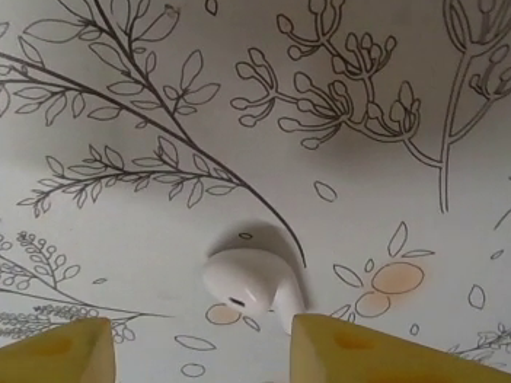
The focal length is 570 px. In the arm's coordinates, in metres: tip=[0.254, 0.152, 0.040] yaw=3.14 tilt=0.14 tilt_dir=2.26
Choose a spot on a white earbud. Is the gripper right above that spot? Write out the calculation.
White earbud: pixel (246, 278)
Spot straight below the gripper: (187, 220)
Offset right in the picture ≈ 0.011 m
Offset up in the picture ≈ -0.009 m
Picture right, in the arm's axes = (cos(yaw), sin(yaw)) = (cos(3.14), sin(3.14)) = (-1.000, 0.002)
Picture up, in the arm's axes = (-sin(yaw), cos(yaw)) = (-0.002, -1.000)
Move = offset right × picture right + offset up × picture up = 0.011 × (-1.000, 0.002) + (-0.009) × (-0.002, -1.000) = (-0.011, 0.009) m
Goal = tip + move = (0.254, 0.152) + (-0.011, 0.009) = (0.243, 0.161) m
Distance to move = √((-0.011)² + 0.009²) = 0.014 m
Lined up (within 0.02 m)? 0.014 < 0.02, so yes
